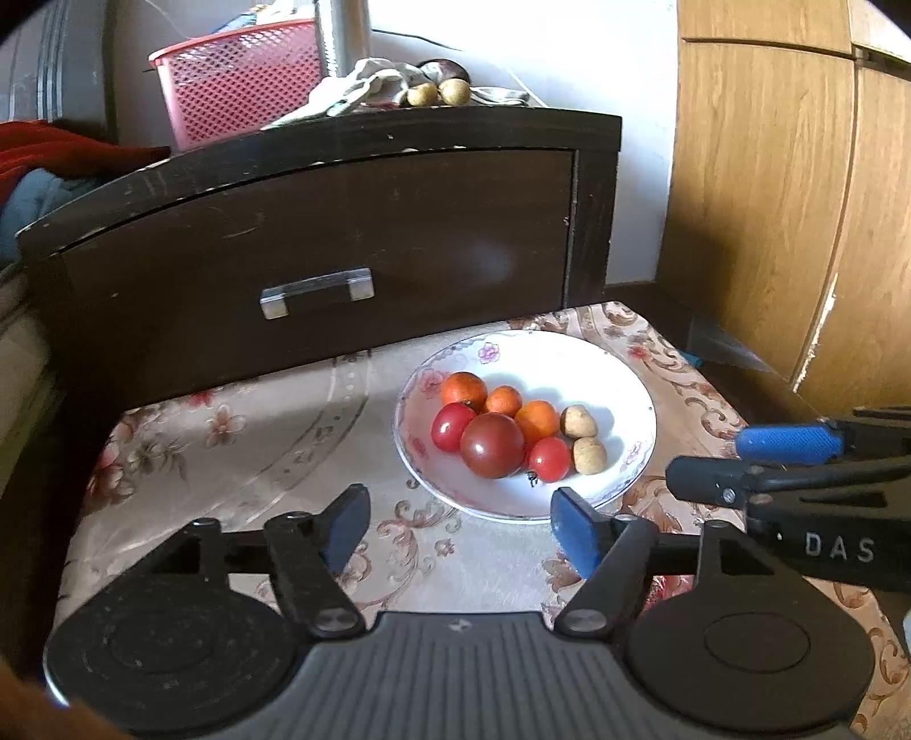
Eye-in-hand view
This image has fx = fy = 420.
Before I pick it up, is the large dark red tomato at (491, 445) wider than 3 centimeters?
yes
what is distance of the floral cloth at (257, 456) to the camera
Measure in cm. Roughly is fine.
31 centimeters
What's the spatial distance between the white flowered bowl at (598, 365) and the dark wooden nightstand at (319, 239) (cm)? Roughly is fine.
24 centimeters
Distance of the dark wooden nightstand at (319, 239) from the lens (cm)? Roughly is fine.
30 centimeters
